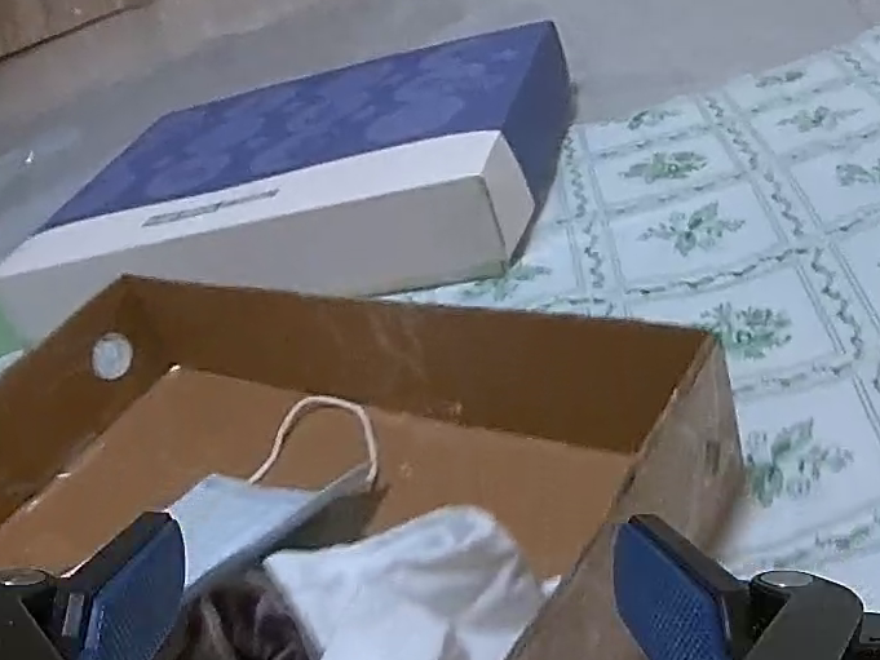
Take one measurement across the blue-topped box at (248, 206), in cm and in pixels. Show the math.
Physical size ≈ 38.3 cm
Edges: (5, 260), (564, 136)
Apparent size = sqrt((564 - 5)^2 + (260 - 136)^2) = 573 px
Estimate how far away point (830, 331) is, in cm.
36.7
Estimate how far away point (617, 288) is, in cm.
45.0
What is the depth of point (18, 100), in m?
1.64
